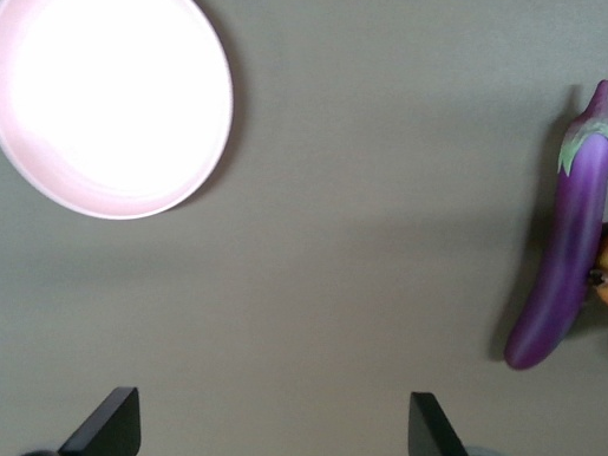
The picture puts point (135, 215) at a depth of 0.386 m.
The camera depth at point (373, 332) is 0.433 m.
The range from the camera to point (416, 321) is 0.429 m.
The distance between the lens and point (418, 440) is 0.135 m.
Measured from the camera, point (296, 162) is 0.392 m away.
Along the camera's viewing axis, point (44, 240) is 0.421 m out.
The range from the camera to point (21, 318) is 0.444 m.
